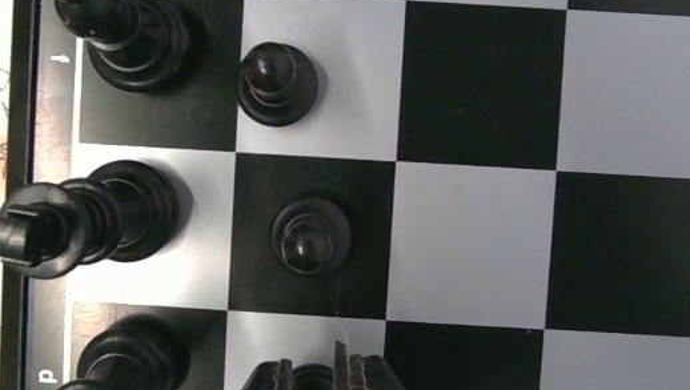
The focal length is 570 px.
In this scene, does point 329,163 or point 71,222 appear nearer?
point 71,222

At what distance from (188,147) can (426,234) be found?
0.166ft

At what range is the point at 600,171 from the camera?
11.6 centimetres

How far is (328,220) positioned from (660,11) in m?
0.077

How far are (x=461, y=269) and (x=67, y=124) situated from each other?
0.084 m

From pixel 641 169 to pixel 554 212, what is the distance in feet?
0.062

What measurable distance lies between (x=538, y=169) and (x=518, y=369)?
40mm

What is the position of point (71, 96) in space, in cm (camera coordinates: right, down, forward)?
(-5.5, -2.0, 11.0)

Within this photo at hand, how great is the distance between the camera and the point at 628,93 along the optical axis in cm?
11.5

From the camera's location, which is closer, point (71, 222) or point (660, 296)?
point (71, 222)

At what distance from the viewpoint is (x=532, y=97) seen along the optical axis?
0.114m

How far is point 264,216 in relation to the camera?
114mm

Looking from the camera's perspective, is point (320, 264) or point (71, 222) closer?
point (71, 222)

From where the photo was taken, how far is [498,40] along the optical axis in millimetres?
114

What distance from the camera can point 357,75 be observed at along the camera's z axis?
4.44 inches

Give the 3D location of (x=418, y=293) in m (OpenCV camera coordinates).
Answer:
(0.015, 0.020, 0.116)

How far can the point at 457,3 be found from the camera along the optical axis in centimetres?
11.3

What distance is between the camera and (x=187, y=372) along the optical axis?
114 mm

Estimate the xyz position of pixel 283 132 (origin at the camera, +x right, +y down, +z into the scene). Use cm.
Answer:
(-1.2, -1.2, 11.3)

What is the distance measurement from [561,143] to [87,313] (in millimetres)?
101

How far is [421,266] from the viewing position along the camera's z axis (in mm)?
115
